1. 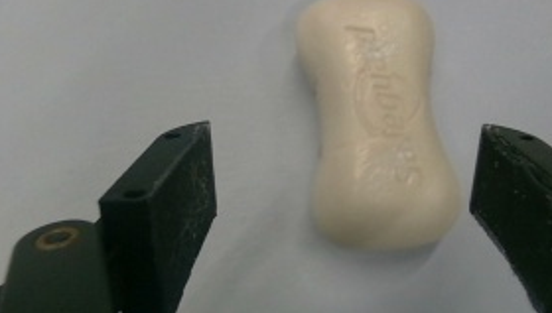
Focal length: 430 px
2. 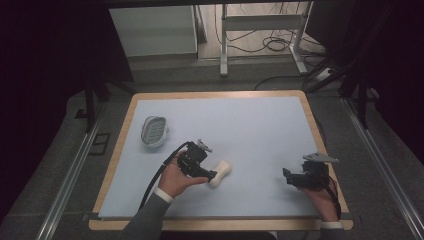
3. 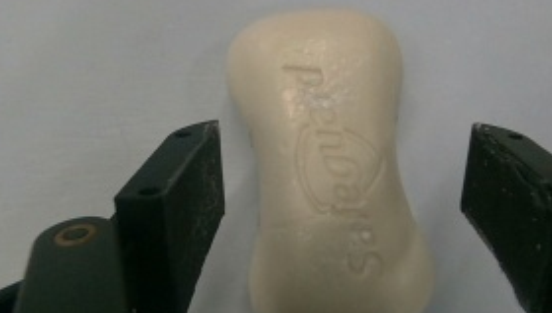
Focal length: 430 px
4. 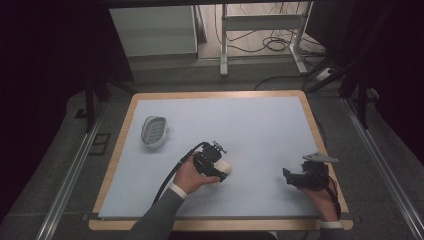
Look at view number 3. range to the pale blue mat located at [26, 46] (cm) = 15
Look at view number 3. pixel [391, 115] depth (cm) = 11
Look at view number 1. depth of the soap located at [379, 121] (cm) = 14
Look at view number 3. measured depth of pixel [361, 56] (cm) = 11
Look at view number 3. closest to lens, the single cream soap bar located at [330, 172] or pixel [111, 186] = single cream soap bar located at [330, 172]
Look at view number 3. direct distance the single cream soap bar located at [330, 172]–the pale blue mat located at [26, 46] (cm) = 11
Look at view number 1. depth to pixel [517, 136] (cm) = 9
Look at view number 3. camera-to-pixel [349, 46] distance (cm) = 11
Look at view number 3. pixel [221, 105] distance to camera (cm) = 14
